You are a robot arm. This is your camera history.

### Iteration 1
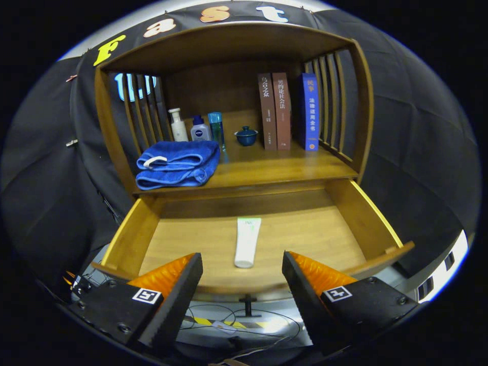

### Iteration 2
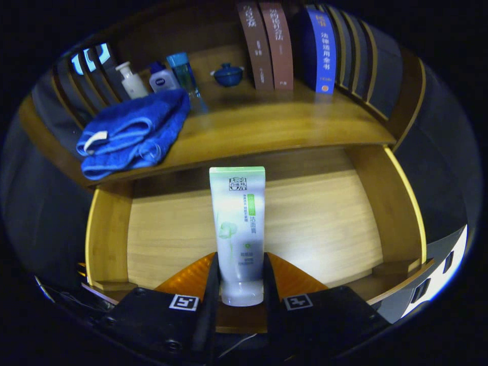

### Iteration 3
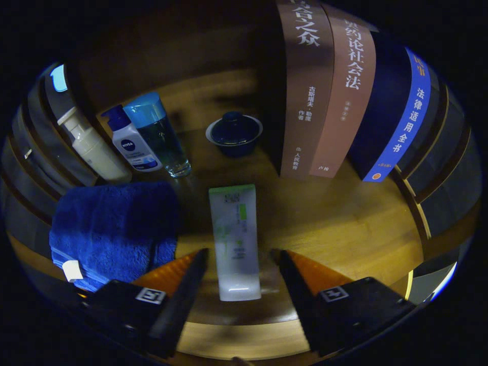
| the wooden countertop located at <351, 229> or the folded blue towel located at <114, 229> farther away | wooden countertop |
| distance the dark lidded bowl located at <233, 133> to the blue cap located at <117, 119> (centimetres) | 16 |
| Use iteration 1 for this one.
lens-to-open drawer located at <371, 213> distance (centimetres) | 24 |
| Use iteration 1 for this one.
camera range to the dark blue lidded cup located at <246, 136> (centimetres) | 49 |
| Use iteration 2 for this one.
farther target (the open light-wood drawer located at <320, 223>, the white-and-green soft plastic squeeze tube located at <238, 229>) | open light-wood drawer |
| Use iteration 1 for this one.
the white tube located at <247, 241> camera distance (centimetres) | 32 |
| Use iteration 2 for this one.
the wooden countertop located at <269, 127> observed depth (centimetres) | 21 |
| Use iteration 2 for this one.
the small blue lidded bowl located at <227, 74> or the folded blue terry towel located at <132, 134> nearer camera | folded blue terry towel |
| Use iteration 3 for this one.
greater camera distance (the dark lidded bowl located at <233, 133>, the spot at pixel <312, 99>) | dark lidded bowl located at <233, 133> |
